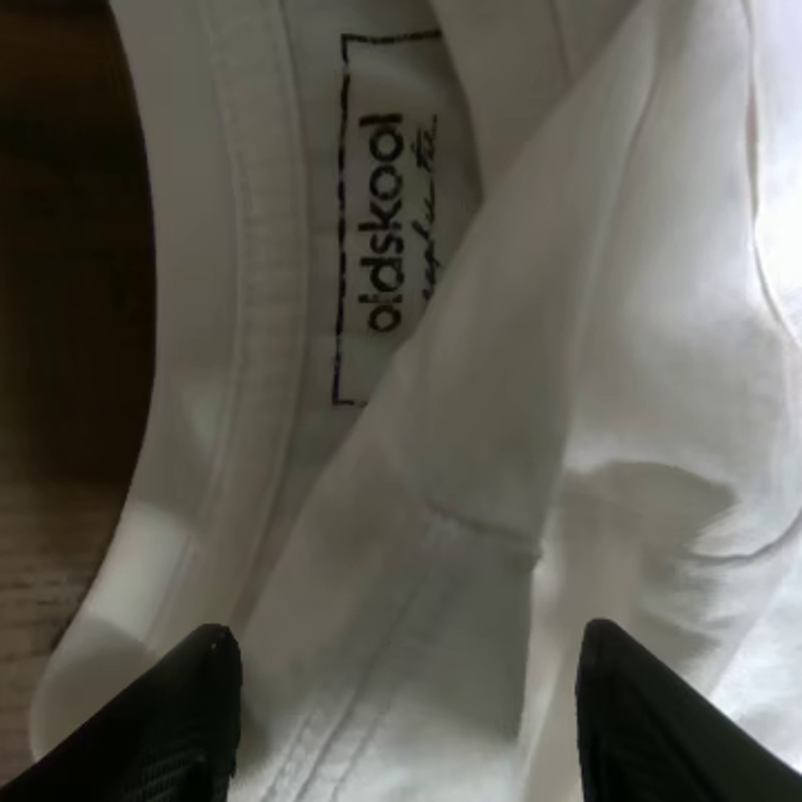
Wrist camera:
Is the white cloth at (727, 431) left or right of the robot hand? right
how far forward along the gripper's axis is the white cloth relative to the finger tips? approx. 3.6 cm
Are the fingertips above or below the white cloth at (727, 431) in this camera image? below
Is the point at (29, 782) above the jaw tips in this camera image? no
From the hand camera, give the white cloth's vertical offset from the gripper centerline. 1.5 cm up
